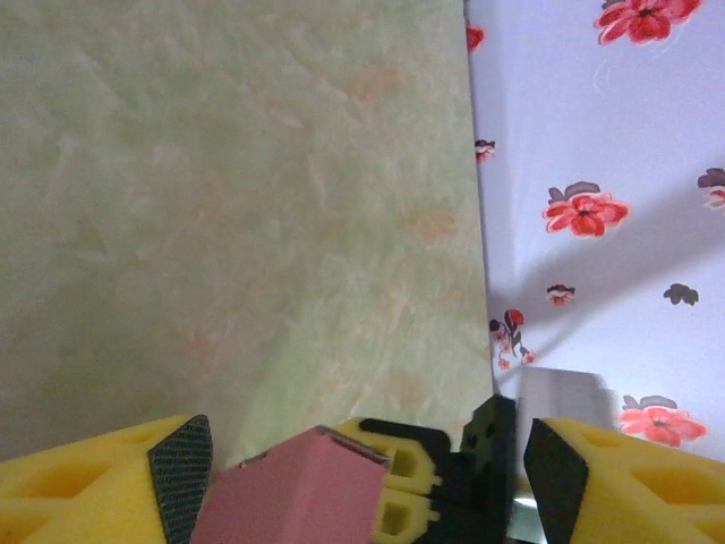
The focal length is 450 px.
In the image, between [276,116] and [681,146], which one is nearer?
[276,116]

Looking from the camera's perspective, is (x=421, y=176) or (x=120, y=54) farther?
(x=421, y=176)

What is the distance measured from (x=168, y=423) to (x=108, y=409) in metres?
0.125

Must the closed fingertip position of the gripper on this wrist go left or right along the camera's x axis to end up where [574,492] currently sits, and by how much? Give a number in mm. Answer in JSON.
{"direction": "right", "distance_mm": 34}

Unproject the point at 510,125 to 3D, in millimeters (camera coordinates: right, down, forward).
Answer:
(237, -235, 711)

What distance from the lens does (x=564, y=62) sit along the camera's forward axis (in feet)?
2.136

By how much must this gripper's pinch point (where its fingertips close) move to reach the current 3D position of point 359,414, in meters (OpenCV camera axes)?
(-0.003, 0.085, 0.264)

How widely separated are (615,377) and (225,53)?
2.434ft

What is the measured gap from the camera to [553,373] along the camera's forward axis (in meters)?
0.132

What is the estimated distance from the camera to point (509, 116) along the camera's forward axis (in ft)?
2.325

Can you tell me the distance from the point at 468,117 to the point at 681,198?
1.055 ft

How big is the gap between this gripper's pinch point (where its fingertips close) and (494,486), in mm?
98

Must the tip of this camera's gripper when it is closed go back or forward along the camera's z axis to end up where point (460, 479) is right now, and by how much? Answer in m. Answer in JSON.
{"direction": "forward", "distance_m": 0.075}

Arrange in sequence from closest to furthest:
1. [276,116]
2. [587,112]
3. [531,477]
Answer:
1. [531,477]
2. [276,116]
3. [587,112]

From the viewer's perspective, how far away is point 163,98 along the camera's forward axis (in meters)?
0.208

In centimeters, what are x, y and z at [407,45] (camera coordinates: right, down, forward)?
(4.5, -22.7, 44.5)

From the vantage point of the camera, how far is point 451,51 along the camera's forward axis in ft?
1.839

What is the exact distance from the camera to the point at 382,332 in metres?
0.395

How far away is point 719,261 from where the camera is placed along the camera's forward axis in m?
0.615

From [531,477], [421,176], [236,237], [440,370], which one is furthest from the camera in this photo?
[440,370]

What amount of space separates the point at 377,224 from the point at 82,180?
9.70 inches

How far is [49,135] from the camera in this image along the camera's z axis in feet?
0.544

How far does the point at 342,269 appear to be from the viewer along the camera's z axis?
0.339 metres

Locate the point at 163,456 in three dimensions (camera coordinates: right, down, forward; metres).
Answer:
(-0.034, 0.031, 0.075)

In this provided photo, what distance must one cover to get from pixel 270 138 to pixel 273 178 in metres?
0.024

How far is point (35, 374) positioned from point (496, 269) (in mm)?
713

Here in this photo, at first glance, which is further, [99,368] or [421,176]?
[421,176]
